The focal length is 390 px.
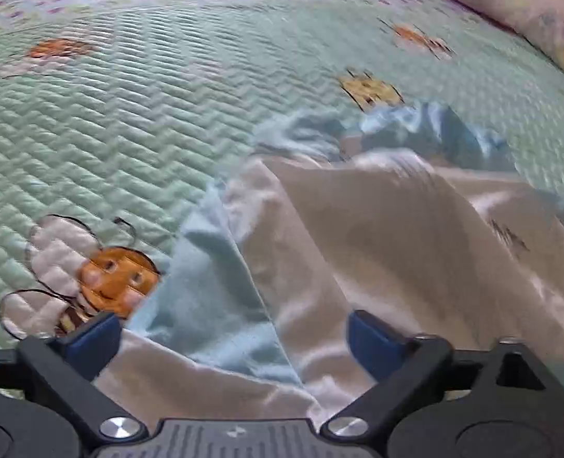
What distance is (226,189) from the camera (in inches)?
10.10

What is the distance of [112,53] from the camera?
415 mm

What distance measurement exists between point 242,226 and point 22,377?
16.5 centimetres

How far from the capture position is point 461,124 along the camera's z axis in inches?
13.01

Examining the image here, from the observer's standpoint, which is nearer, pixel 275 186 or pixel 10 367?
pixel 10 367

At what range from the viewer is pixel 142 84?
360mm

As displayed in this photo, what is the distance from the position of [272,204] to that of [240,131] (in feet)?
0.376

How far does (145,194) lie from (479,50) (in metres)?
0.710

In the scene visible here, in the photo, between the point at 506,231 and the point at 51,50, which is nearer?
the point at 506,231

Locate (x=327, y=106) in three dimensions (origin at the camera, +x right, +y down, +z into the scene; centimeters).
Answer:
(4.8, -12.2, 37.5)

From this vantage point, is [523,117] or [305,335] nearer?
[305,335]

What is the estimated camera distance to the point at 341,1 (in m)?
0.703

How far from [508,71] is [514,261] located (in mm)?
562

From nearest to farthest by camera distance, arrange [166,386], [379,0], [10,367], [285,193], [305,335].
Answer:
[10,367], [166,386], [305,335], [285,193], [379,0]

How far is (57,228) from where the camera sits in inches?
8.92

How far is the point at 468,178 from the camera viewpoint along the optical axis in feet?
0.901

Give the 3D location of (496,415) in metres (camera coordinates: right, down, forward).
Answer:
(0.044, 0.037, 0.063)

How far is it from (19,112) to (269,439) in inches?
15.29

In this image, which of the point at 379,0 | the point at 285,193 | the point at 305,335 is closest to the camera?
the point at 305,335

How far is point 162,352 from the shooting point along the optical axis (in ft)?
0.544

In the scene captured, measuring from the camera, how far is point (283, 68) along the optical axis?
0.421m

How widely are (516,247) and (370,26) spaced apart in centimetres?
50.2

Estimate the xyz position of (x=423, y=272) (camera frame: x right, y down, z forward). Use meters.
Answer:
(0.084, 0.026, 0.220)
